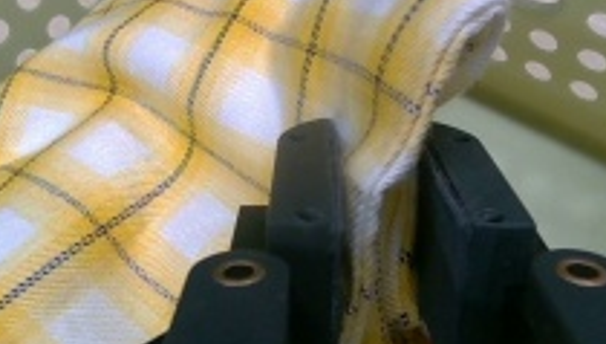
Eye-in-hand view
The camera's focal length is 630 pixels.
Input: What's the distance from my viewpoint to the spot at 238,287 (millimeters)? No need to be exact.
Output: 67
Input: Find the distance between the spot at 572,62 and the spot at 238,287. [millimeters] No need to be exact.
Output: 149
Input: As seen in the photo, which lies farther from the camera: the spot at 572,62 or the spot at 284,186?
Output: spot at 572,62
